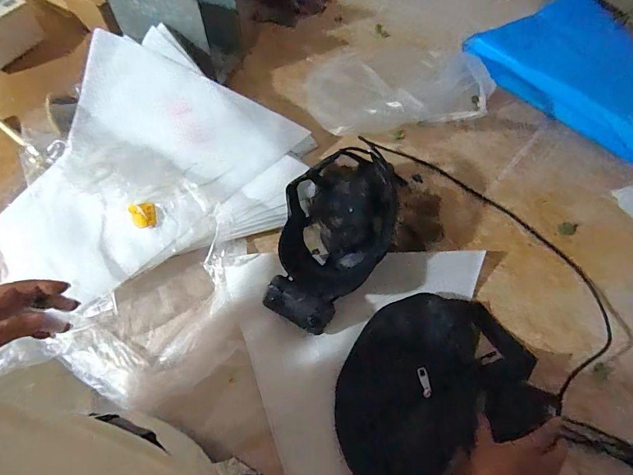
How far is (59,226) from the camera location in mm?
617

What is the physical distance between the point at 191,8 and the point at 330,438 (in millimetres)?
702

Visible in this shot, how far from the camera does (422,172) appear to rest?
0.710m

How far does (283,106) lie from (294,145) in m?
0.118

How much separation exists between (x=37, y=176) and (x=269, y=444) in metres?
0.525

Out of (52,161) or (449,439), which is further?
(52,161)

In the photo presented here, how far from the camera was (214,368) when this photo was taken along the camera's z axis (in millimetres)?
544

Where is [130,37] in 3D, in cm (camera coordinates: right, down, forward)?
(-32.7, -35.2, 70.2)

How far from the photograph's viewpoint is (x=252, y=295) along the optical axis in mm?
587

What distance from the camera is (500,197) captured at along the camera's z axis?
70.0cm

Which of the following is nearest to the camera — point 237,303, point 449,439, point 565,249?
point 449,439

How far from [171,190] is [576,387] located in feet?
2.205

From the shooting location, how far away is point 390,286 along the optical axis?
0.612 m

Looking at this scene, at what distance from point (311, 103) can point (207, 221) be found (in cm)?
32.1

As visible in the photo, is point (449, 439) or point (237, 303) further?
point (237, 303)

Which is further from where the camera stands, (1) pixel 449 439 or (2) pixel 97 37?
(2) pixel 97 37

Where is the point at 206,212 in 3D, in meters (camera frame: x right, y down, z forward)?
(-0.171, -0.039, 0.615)

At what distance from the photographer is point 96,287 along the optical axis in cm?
58.5

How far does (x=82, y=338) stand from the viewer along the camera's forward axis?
556 mm

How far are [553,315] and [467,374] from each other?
189mm

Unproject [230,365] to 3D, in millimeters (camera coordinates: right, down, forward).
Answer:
(-119, 178, 548)

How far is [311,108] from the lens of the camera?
758 mm

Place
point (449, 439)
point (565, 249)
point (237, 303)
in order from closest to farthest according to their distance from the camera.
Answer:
point (449, 439), point (237, 303), point (565, 249)
